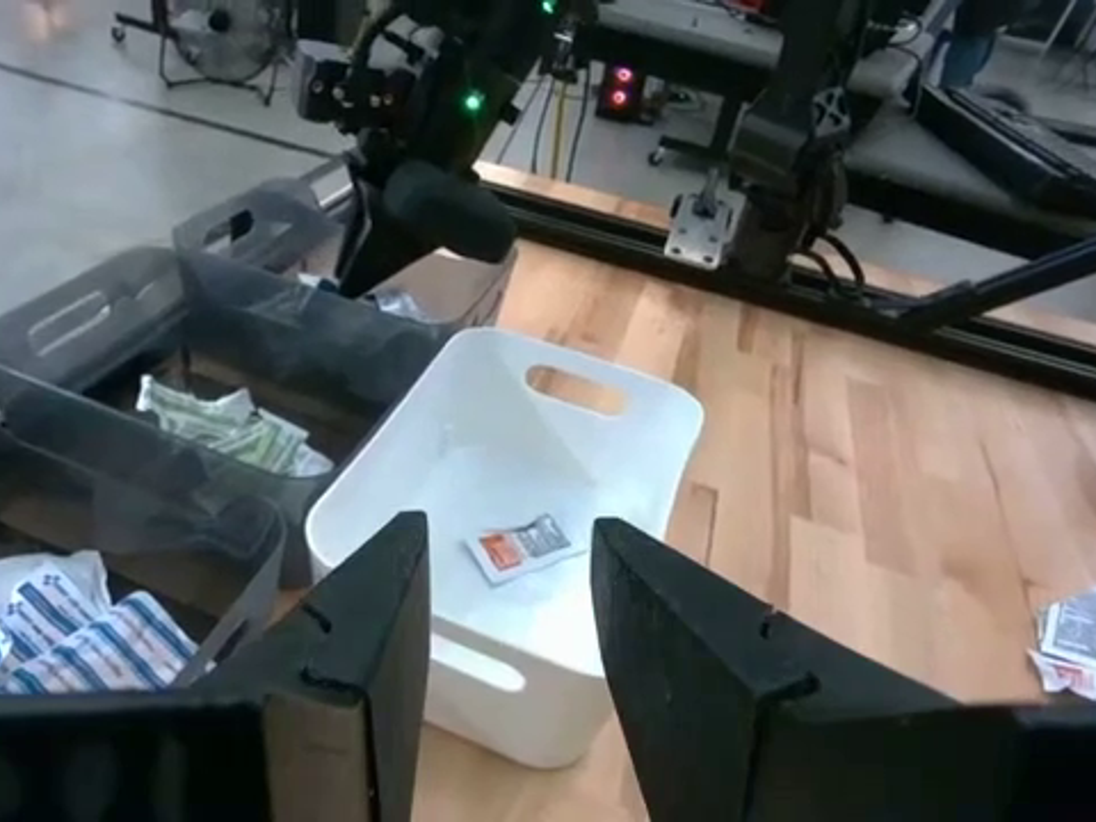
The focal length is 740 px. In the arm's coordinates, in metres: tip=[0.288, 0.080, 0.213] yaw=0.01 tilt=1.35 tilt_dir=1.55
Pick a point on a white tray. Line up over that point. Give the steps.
White tray: pixel (631, 412)
Where the gripper would land: below the image
Error right in the image ≈ 0.107 m
Error up in the image ≈ 0.261 m
Image right, in the arm's axes = (cos(yaw), sin(yaw)) = (cos(0.01), sin(0.01)) = (1.000, 0.010)
Image up, in the arm's axes = (-sin(yaw), cos(yaw)) = (-0.010, 1.000)
Move = error right * image right + error up * image up = 0.107 * (1.000, 0.010) + 0.261 * (-0.010, 1.000) = (0.104, 0.262) m
Goal = tip + move = (0.288, 0.080) + (0.104, 0.262) = (0.392, 0.342) m
Distance to move = sqrt(0.104^2 + 0.262^2) = 0.282 m
Lined up already (within 0.02 m)? 0.282 >= 0.02, so no
